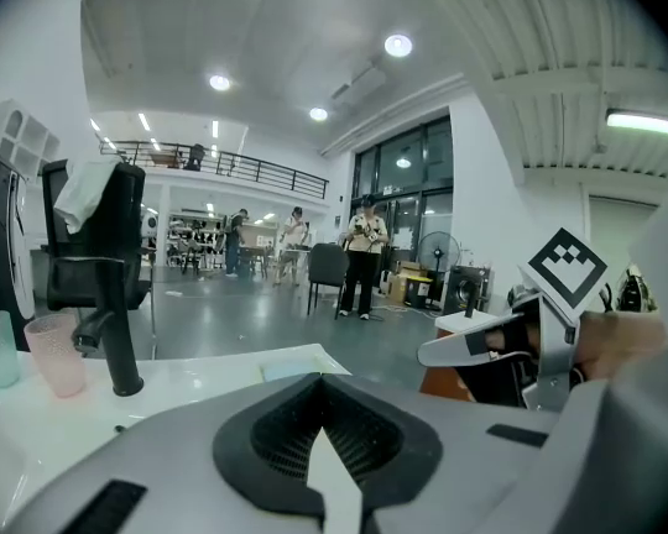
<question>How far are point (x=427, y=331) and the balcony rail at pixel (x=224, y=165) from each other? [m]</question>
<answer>6.2</answer>
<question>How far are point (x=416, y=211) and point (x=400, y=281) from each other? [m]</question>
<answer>1.9</answer>
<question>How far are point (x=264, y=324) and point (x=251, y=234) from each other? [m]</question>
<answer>4.4</answer>
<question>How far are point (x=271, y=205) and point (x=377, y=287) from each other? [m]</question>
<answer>4.0</answer>
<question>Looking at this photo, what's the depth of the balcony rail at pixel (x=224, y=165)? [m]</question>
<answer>4.6</answer>
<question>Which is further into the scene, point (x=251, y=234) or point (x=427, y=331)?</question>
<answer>point (x=251, y=234)</answer>
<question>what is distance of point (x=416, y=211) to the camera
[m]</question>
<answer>4.1</answer>
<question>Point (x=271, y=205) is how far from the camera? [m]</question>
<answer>5.5</answer>
